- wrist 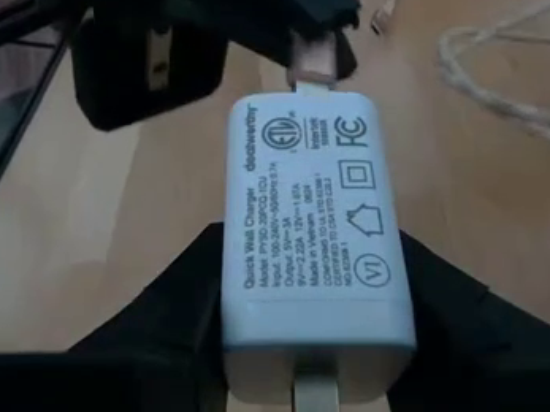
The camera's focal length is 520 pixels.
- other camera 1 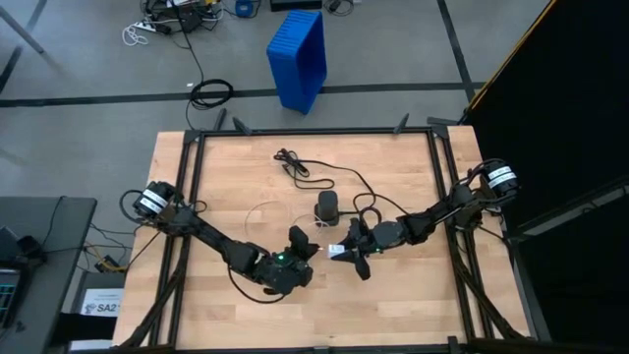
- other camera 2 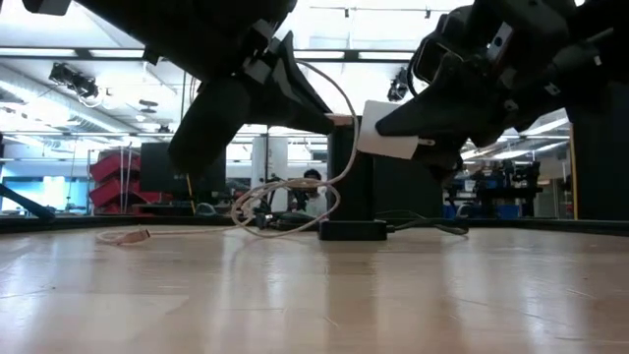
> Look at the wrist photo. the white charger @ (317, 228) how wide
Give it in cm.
2.5
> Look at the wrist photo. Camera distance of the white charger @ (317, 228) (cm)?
7.3
